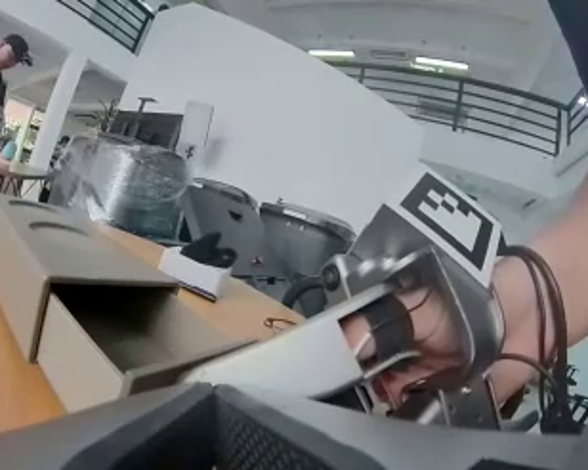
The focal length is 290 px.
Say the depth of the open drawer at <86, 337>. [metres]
0.12
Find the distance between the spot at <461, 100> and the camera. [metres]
3.99
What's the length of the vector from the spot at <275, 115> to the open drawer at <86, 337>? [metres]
3.13
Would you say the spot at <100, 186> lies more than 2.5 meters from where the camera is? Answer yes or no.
no
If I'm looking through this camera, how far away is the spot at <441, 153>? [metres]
3.90
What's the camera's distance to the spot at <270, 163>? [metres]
2.92
